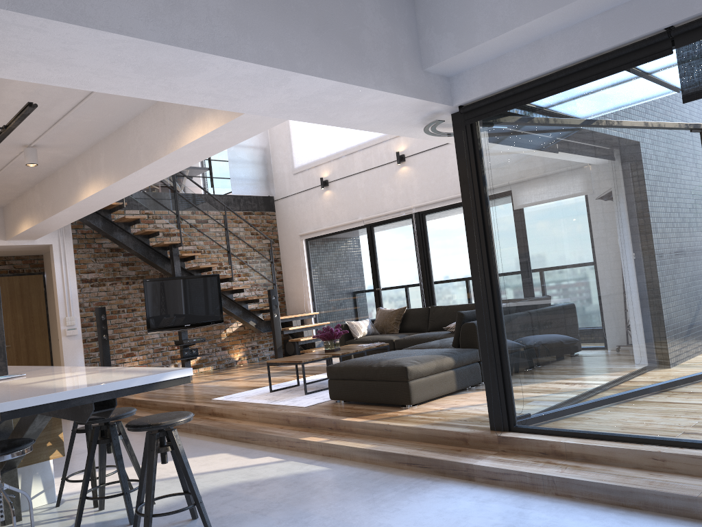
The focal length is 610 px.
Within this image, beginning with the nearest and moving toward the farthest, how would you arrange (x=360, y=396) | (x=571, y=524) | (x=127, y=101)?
(x=571, y=524)
(x=127, y=101)
(x=360, y=396)

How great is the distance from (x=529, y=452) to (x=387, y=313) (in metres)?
4.96

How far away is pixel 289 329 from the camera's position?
975 cm

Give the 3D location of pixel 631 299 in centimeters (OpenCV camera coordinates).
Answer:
(149, 14, 323)

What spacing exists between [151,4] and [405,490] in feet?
9.22

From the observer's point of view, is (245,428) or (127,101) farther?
(245,428)

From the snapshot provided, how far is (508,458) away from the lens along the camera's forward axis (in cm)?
358

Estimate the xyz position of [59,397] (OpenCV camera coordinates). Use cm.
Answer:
(-117, 50, 245)

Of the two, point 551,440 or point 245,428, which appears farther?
point 245,428

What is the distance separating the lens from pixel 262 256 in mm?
9778

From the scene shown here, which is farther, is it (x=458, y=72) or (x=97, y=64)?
(x=458, y=72)

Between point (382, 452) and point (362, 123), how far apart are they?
2.17 metres

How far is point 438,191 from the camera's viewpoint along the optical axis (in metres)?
8.52

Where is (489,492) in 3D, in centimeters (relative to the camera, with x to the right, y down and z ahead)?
(76, 120, 333)

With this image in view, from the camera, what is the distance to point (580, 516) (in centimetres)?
287

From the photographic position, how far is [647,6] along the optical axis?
9.62ft

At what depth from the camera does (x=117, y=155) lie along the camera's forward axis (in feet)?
17.8

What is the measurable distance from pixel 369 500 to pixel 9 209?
6.75m

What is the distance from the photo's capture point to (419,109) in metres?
3.77

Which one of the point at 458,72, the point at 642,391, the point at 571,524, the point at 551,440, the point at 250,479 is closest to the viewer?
the point at 571,524

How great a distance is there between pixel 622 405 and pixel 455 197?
5.28 meters

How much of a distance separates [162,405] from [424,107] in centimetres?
487

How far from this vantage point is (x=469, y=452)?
379 centimetres
